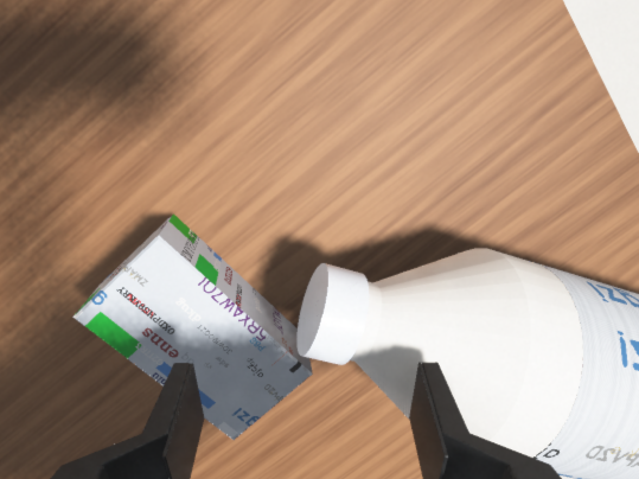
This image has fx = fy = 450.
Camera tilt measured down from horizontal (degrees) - 71 degrees
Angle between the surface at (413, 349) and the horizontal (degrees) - 33 degrees
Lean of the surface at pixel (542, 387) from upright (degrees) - 75 degrees
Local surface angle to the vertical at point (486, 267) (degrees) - 8 degrees
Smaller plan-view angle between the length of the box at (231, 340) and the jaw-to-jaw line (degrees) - 49 degrees
